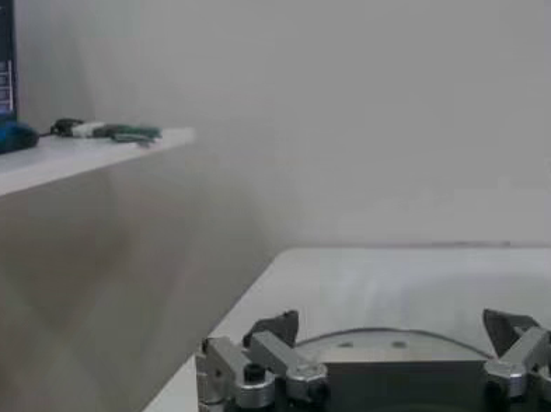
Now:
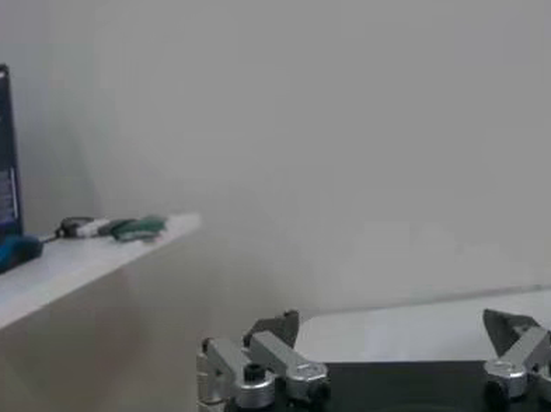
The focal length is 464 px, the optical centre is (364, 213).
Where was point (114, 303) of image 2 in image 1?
[100, 211]
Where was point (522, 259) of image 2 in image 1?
[497, 217]
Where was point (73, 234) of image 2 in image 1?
[68, 133]
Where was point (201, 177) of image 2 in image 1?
[198, 97]
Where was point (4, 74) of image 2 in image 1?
out of view
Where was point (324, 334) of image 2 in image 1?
[300, 268]
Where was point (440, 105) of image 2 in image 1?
[441, 56]
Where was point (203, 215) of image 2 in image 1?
[197, 135]
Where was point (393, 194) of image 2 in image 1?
[384, 137]
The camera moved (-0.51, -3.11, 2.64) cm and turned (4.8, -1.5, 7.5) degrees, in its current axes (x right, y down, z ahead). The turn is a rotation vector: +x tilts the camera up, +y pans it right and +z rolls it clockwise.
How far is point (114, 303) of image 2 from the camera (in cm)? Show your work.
Match in image 1: (100, 211)
Lens distortion: small
Corrected for the turn = (100, 211) rotated by (-4.8, 1.5, -7.5) degrees = (119, 283)
Parallax in y = 283 - 303 = -20 px
Pixels from centre = 283 - 213 = 70 px
Depth = (focal length * move down - pixels from centre * move ahead) / parallax = (464 * (-3.11) - 70 * 2.64) / (-20) = (-1443.04 - 184.8) / (-20) = -1627.84 / (-20) = 81.4 cm
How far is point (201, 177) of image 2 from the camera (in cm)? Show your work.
Match in image 1: (198, 97)
Lens distortion: small
Corrected for the turn = (198, 97) rotated by (-4.8, 1.5, -7.5) degrees = (203, 159)
Parallax in y = 159 - 177 = -18 px
Pixels from centre = 159 - 213 = -54 px
Depth = (focal length * move down - pixels from centre * move ahead) / parallax = (464 * (-3.11) - (-54) * 2.64) / (-18) = (-1443.04 - (-142.56)) / (-18) = -1300.48 / (-18) = 72.2 cm
